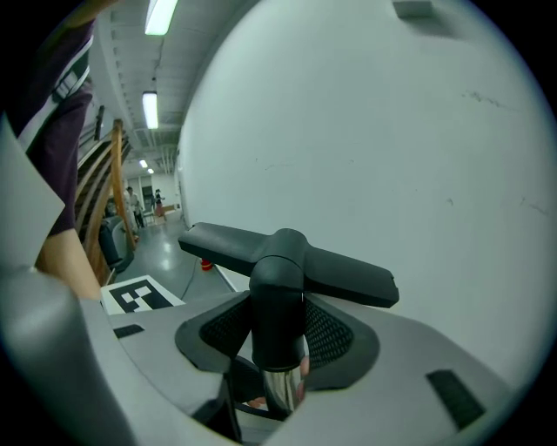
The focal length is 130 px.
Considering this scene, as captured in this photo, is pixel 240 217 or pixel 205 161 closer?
pixel 240 217

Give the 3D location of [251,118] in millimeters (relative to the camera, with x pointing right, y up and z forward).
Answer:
(-98, 398, 407)

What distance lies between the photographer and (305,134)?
275 mm

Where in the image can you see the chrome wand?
[281,388]

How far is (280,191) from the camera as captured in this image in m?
0.38

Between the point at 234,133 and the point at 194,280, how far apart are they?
132.9cm

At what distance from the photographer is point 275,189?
395 mm

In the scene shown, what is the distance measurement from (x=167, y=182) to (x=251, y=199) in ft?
11.12

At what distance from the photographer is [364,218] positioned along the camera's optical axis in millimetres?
226

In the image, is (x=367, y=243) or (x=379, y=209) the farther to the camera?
(x=367, y=243)

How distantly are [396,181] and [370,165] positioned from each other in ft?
0.18

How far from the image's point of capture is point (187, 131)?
126.0 cm

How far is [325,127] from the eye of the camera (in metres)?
0.23

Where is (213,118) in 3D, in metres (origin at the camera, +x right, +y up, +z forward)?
(-0.419, 0.686, 0.667)

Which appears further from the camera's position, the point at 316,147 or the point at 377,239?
the point at 316,147

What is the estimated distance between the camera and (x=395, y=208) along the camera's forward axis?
0.18 meters

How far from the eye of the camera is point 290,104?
0.28m

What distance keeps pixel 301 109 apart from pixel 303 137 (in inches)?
2.99
